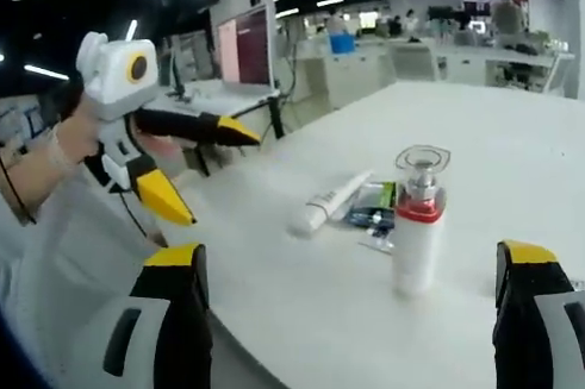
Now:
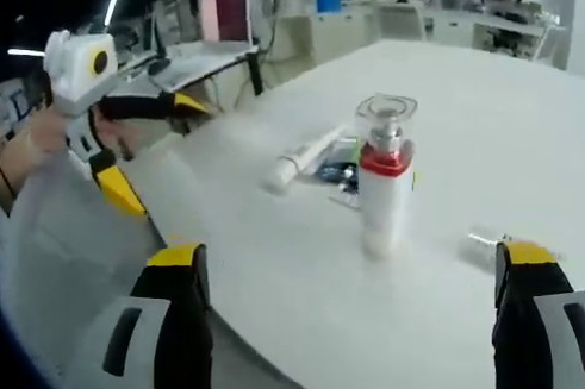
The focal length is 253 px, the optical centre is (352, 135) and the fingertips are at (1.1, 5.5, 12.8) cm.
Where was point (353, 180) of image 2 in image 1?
[382, 225]
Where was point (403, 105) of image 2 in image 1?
[438, 156]
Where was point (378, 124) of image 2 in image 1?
[415, 174]
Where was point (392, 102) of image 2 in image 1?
[427, 154]
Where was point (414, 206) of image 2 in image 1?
[445, 249]
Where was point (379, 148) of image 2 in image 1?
[415, 196]
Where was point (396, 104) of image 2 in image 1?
[431, 155]
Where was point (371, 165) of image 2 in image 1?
[406, 213]
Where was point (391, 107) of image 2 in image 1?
[427, 159]
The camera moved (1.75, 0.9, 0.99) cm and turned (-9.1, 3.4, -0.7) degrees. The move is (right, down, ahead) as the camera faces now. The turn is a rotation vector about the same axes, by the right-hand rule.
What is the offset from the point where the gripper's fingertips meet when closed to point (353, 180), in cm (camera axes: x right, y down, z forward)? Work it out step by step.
Same point in image 1: (382, 225)
Lens distortion: too large to triangulate
Depth by eye ≈ 34.6 cm
Right of the camera = (x − centre x) × depth ÷ focal length = (353 − 352) × 34.6 ÷ 253 = 0.1 cm
Down from the camera = (y − centre y) × depth ÷ focal length = (180 − 135) × 34.6 ÷ 253 = 6.2 cm
Offset = (right, down, depth) − fingertips = (0.1, 6.2, 34.6) − (1.1, 5.5, 12.8) = (-1.0, 0.7, 21.8) cm
Is that point where the fingertips would close? no
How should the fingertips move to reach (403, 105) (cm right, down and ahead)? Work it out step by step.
Same point in image 1: (438, 156)
Lens distortion: too large to triangulate
Depth by eye ≈ 17.6 cm
Right of the camera = (x − centre x) × depth ÷ focal length = (403 − 352) × 17.6 ÷ 253 = 3.5 cm
Down from the camera = (y − centre y) × depth ÷ focal length = (105 − 135) × 17.6 ÷ 253 = -2.1 cm
Offset = (right, down, depth) − fingertips = (3.5, -2.1, 17.6) − (1.1, 5.5, 12.8) = (2.4, -7.6, 4.8) cm
Is that point where the fingertips would close? no
